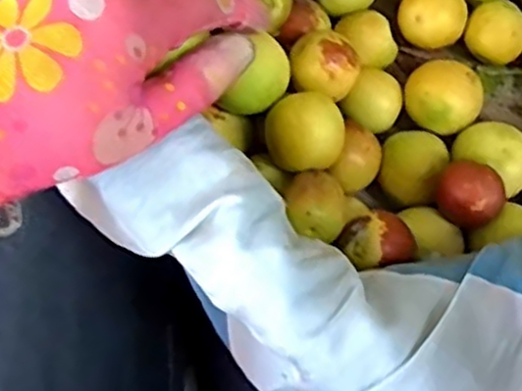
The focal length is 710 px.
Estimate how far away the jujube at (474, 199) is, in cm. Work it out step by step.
Edges: (434, 197), (506, 197)
True span ~ 3.3 cm
Span in the image = 506 - 434 = 72 px
Depth = focal length * true span / span in the image = 710 * 3.3 / 72 = 32.5 cm
